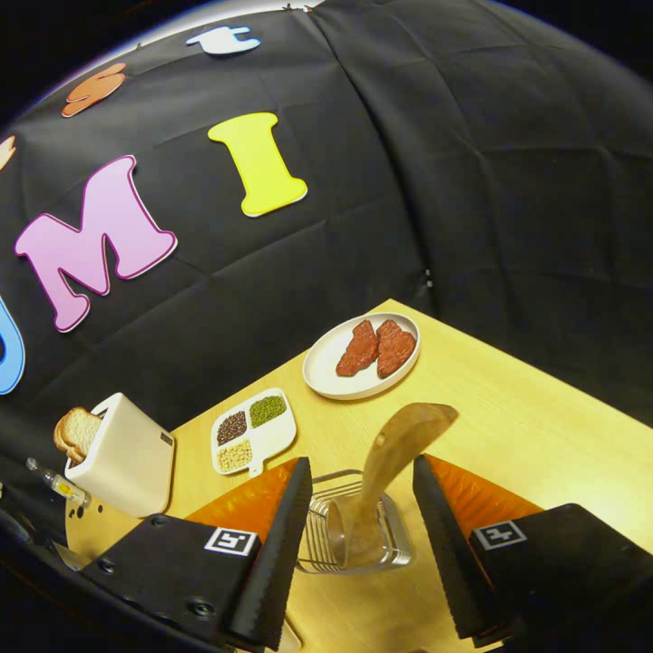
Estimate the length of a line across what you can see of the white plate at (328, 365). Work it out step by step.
True size ≈ 20.2 cm
Edge pixels: (308, 384), (418, 329)
Apparent size = √((418 − 308)² + (384 − 329)²) = 123 px
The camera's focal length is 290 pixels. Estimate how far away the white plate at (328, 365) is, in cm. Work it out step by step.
Distance from the camera = focal length × true size ÷ apparent size = 290 × 20.2 ÷ 123 = 47.6 cm
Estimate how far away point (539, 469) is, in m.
0.21
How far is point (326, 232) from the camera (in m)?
0.67
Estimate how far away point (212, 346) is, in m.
0.60
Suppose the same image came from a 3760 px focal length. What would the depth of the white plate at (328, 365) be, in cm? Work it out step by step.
Distance from the camera = focal length × true size ÷ apparent size = 3760 × 20.2 ÷ 123 = 617.5 cm
